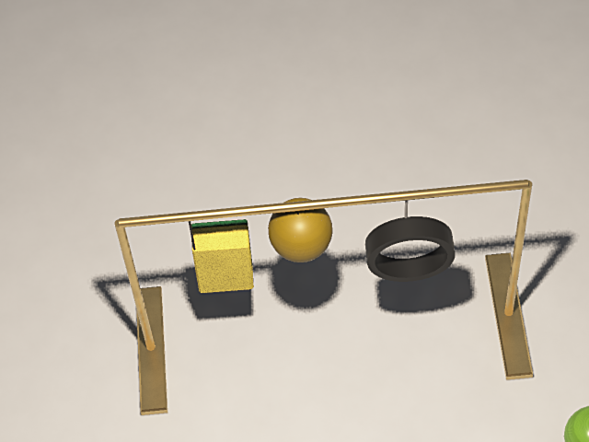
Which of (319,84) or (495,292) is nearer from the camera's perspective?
(495,292)

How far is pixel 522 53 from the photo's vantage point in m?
2.05

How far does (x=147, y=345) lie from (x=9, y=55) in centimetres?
48.6

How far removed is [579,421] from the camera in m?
1.71

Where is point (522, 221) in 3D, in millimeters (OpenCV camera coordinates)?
(236, 0, 1660)

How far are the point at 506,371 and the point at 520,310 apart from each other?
8.0 centimetres

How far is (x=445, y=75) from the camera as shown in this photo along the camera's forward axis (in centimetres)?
203.4

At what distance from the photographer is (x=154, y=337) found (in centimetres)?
183.9

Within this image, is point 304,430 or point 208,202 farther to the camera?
point 208,202

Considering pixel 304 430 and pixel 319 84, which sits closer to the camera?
pixel 304 430

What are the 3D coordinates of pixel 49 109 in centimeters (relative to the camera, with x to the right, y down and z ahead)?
(-31.2, -14.2, 203.3)

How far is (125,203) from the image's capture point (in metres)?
1.95

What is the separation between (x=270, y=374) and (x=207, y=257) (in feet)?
0.70

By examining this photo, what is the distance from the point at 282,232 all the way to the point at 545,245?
0.41m

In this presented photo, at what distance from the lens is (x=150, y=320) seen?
1.85 metres

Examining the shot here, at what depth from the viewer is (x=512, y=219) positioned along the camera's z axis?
1.92 m

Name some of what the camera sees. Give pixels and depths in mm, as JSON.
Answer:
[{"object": "sponge", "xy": [223, 256], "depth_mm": 1672}]

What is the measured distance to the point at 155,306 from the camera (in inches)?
73.25
